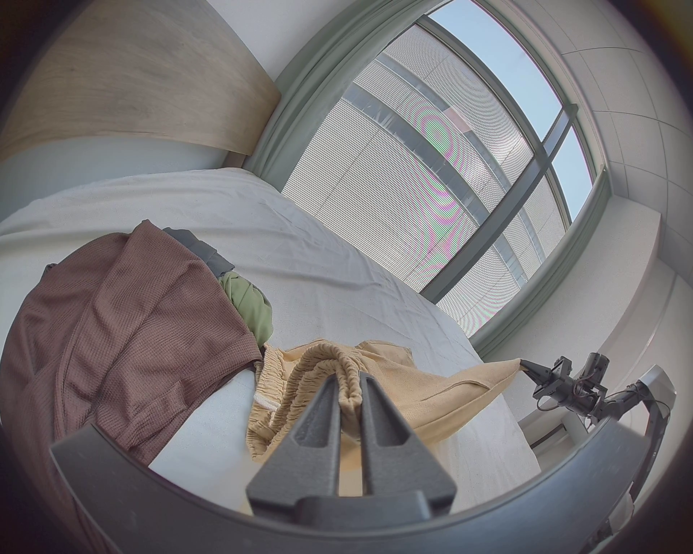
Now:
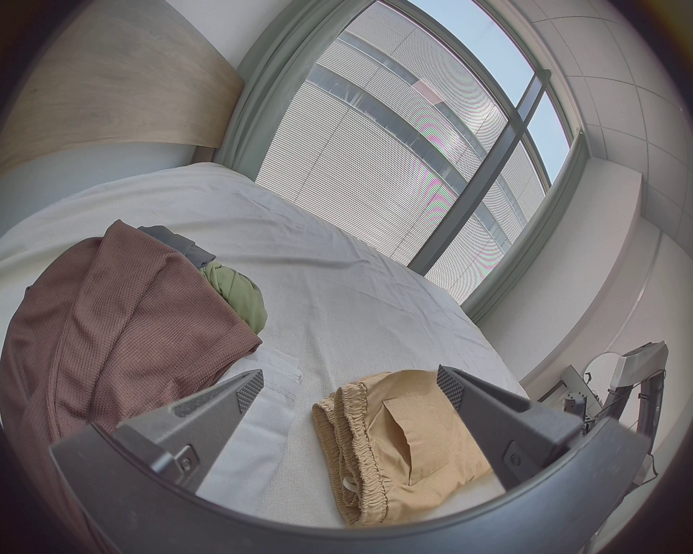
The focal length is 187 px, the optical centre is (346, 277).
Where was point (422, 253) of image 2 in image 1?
[437, 281]
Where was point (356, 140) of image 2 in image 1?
[383, 162]
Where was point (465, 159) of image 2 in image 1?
[488, 189]
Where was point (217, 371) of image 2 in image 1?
[222, 378]
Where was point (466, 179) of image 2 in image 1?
[488, 209]
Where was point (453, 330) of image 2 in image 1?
[458, 362]
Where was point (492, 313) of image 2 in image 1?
[500, 348]
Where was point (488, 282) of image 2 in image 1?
[500, 316]
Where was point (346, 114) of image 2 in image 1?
[376, 134]
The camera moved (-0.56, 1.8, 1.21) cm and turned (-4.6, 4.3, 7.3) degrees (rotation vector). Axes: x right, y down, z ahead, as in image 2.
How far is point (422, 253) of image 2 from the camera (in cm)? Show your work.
Same point in image 1: (437, 281)
Lens distortion: small
With the camera's turn undone = (437, 281) rotated by (4.6, -4.3, -7.3) degrees = (419, 256)
Parallax in x = 419 - 422 = -3 px, too small to triangulate
Depth: about 146.8 cm
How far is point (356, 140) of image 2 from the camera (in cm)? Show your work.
Same point in image 1: (383, 162)
Lens distortion: too large to triangulate
Depth: about 97.1 cm
